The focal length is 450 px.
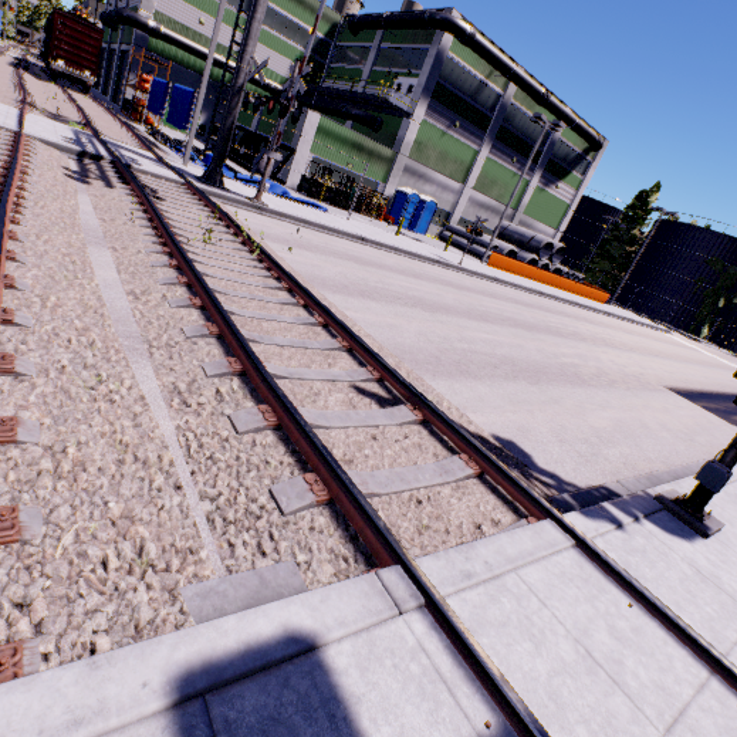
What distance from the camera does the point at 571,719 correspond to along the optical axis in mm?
2802

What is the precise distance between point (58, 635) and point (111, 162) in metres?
15.2

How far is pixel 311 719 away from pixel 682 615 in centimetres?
357

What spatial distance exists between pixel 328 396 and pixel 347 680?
11.2 feet

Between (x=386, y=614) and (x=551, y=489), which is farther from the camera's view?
(x=551, y=489)

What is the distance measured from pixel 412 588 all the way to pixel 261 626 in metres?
1.09

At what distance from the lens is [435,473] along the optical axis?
490 centimetres

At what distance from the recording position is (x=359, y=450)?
482 cm

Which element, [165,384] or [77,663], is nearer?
[77,663]

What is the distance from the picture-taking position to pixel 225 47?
37816mm

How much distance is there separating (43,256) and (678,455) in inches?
458

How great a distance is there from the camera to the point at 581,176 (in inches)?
1833

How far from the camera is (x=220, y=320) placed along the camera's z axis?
240 inches

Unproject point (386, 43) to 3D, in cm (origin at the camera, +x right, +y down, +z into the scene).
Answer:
(154, -2681, 3584)

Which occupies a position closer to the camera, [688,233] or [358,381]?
[358,381]

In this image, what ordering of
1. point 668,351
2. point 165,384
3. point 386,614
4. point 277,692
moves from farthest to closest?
1. point 668,351
2. point 165,384
3. point 386,614
4. point 277,692

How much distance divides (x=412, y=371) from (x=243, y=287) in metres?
3.39

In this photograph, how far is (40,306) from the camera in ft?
16.4

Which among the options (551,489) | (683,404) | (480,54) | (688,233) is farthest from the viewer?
(688,233)

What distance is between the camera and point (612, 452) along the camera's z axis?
26.1ft

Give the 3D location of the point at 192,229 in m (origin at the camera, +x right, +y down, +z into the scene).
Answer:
(-4.11, -3.28, 10.54)

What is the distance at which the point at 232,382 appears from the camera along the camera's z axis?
507 cm

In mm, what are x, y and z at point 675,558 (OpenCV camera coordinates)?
(3288, 2022, 4935)
